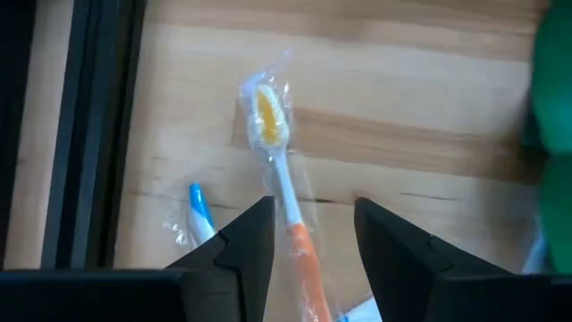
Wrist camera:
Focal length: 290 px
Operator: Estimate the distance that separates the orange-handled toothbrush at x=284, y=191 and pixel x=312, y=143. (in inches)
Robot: 1.0 in.
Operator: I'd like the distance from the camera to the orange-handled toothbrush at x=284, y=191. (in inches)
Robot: 5.4 in.
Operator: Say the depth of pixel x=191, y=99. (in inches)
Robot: 5.4 in.
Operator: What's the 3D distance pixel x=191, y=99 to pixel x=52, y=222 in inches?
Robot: 3.2 in.
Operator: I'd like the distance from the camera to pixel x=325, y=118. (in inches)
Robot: 5.4 in.
